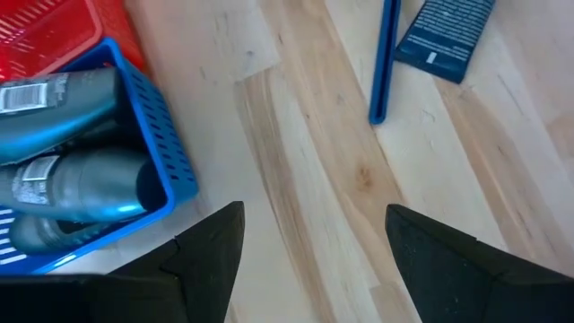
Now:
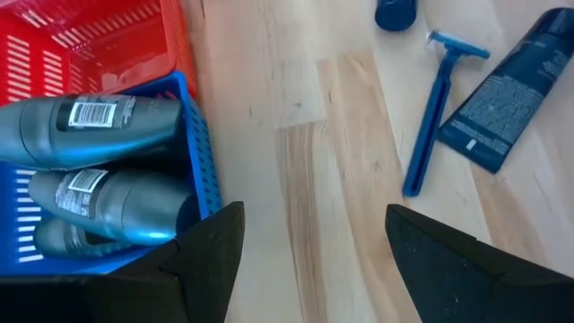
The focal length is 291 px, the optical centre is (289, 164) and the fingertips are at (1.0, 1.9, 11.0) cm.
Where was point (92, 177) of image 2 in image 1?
[44, 164]
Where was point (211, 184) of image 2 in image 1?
[172, 151]
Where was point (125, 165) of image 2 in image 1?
[74, 146]
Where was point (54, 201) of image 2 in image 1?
[12, 196]
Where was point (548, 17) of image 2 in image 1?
out of view
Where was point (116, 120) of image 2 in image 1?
[50, 99]
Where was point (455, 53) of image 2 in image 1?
out of view
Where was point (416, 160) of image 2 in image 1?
[377, 85]
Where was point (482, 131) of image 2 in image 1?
[441, 41]
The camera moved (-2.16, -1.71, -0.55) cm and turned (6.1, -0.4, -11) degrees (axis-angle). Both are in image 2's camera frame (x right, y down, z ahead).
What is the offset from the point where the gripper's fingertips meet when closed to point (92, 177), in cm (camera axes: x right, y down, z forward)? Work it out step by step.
Same point in image 1: (44, 164)
Lens distortion: small
With the camera's turn undone = (44, 164) rotated by (-6.1, 0.4, 11) degrees = (50, 148)
Disparity in x = 50 - 92 = -42 px
Pixels from centre = 50 - 289 = -239 px
Depth = (focal length * move right - pixels from centre * move ahead) / disparity = (291 * (-2.16) - (-239) * (-0.55)) / (-42) = (-628.56 - 131.45) / (-42) = -760.01 / (-42) = 18.1 cm
Right of the camera = (x - centre x) * depth / focal length = (92 - 289) * 18.1 / 291 = -12.3 cm
Down from the camera = (y - centre y) * depth / focal length = (177 - 164) * 18.1 / 291 = 0.8 cm
From the fingertips = (right, down, depth) - fingertips = (-12.3, 0.8, 18.1) - (1.0, 1.9, 11.0) = (-13.3, -1.1, 7.1) cm
Between the fingers? no
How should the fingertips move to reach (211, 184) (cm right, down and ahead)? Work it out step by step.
Same point in image 1: (172, 151)
Lens distortion: small
With the camera's turn undone = (172, 151) rotated by (-6.1, 0.4, 11) degrees = (176, 160)
Disparity in x = 176 - 211 = -35 px
Pixels from centre = 176 - 289 = -113 px
Depth = (focal length * move right - pixels from centre * move ahead) / disparity = (291 * (-2.16) - (-113) * (-0.55)) / (-35) = (-628.56 - 62.15) / (-35) = -690.71 / (-35) = 19.7 cm
Right of the camera = (x - centre x) * depth / focal length = (211 - 289) * 19.7 / 291 = -5.3 cm
Down from the camera = (y - centre y) * depth / focal length = (184 - 164) * 19.7 / 291 = 1.4 cm
From the fingertips = (right, down, depth) - fingertips = (-5.3, 1.4, 19.7) - (1.0, 1.9, 11.0) = (-6.3, -0.5, 8.7) cm
Between the fingers? no
